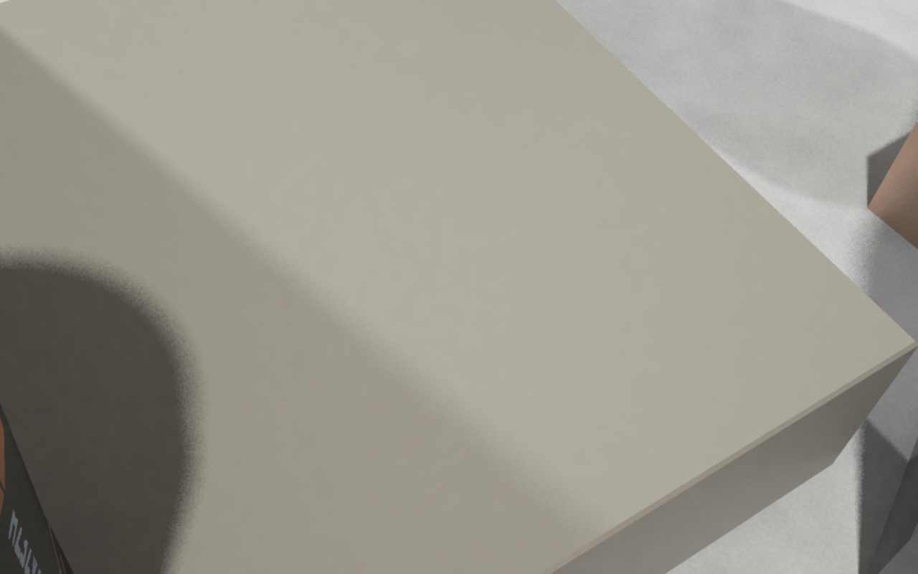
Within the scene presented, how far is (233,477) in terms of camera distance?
0.613 feet

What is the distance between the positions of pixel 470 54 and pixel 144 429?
11.9 centimetres

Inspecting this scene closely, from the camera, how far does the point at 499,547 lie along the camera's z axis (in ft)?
0.603

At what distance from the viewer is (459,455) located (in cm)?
19.4

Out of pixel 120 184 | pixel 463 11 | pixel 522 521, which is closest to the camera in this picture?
pixel 522 521

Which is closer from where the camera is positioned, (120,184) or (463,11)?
(120,184)

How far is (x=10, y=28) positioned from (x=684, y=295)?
158mm

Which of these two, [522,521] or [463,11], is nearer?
[522,521]

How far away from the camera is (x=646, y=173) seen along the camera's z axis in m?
0.242

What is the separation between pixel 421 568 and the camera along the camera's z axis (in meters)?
0.180

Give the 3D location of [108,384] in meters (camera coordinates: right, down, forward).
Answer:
(-0.061, 0.017, 0.195)

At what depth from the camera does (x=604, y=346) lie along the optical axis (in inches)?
8.33

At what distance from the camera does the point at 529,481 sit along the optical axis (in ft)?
0.631

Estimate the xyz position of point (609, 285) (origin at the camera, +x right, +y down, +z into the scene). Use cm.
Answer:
(3.0, 0.0, 22.1)

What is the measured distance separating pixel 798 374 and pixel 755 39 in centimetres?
17.4

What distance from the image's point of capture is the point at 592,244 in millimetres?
228

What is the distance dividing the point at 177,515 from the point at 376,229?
71 mm

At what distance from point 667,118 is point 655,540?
0.097 m

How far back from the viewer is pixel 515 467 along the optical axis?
0.194 metres

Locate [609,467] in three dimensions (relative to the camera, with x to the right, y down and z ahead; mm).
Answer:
(26, 31, 196)

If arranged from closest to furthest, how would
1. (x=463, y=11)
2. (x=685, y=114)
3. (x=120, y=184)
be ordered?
(x=120, y=184), (x=463, y=11), (x=685, y=114)

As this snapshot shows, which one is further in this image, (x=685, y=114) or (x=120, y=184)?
(x=685, y=114)

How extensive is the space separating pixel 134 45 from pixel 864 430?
191mm
